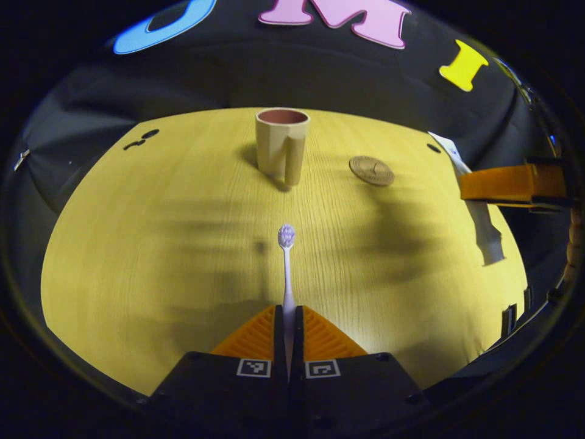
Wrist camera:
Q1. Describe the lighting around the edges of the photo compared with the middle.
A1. The edges are dark, while the middle is more brightly lit.

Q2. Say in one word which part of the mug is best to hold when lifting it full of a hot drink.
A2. Handle

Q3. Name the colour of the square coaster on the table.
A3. The coaster is actually round, and it is brown or tan.

Q4. Which of these two is further from the camera: the coaster seen at (371, 171), the toothbrush seen at (286, 268)?
A4. coaster

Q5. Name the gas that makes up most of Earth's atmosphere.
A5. Nitrogen

Q6. Find the depth of the cup seen at (281, 145). Measure in metres.
A6. 0.230

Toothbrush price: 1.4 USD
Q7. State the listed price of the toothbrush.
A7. 1.4 USD

Q8. Camera-to-point (177, 353) range in metres?
A8. 0.120

Q9. The desktop seen at (145, 256) and point (306, 351): which is further from the camera?
A9. desktop seen at (145, 256)

